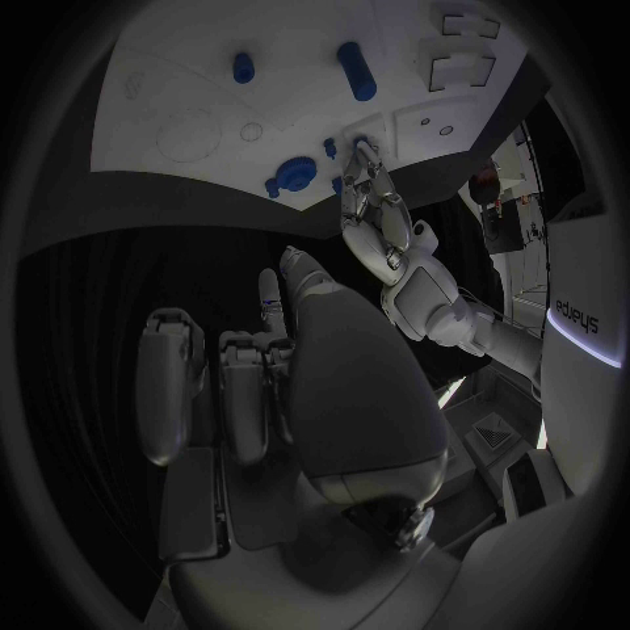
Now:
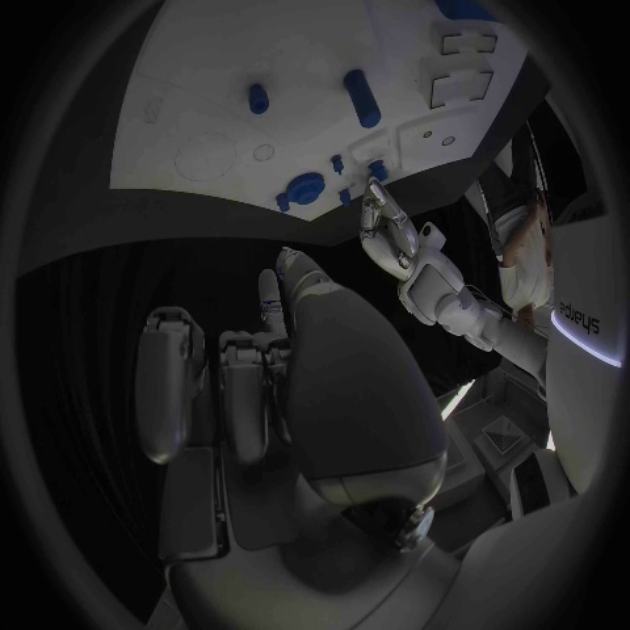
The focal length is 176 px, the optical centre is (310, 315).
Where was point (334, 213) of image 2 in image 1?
[326, 203]
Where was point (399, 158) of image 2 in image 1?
[395, 146]
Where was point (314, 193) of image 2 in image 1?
[305, 179]
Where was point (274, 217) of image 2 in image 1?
[264, 204]
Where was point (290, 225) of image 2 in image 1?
[281, 214]
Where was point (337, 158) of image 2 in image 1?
[330, 141]
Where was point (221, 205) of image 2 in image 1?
[207, 190]
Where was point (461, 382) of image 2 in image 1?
[452, 379]
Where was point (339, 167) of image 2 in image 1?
[331, 152]
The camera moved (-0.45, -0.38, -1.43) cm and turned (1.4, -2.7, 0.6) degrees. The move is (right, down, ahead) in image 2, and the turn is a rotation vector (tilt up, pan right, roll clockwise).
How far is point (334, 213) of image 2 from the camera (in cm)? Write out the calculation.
Match in image 1: (326, 203)
Lens distortion: too large to triangulate
Depth by eye ≈ 42.8 cm
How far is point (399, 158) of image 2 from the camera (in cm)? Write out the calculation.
Match in image 1: (395, 146)
Lens distortion: too large to triangulate
Depth by eye ≈ 21.6 cm
